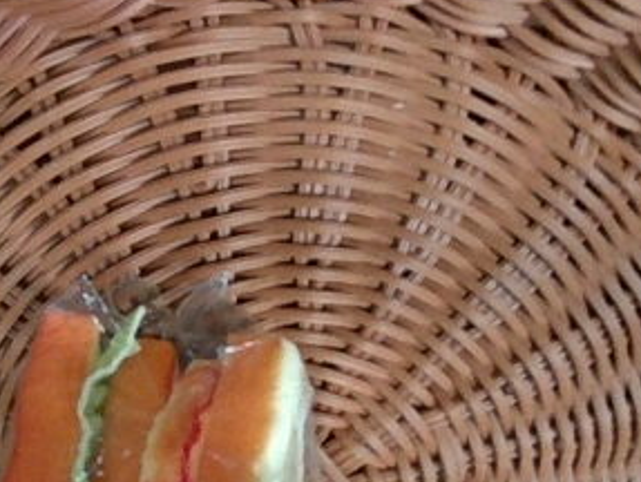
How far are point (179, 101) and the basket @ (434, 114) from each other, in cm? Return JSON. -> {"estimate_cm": 5.1}
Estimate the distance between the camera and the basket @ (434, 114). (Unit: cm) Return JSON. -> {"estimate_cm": 17.7}
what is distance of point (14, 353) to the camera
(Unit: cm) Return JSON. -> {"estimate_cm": 17.5}
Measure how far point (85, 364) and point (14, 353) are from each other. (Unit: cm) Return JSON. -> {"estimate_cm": 2.7}
